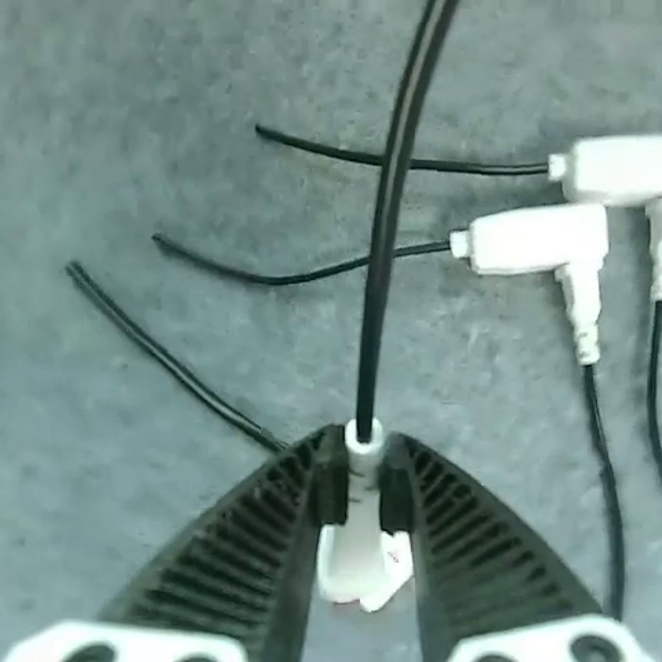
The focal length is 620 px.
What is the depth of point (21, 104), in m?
0.27
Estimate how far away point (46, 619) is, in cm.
24.3
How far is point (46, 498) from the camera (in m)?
0.25
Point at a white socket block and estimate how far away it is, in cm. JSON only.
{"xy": [615, 171], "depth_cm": 22.3}
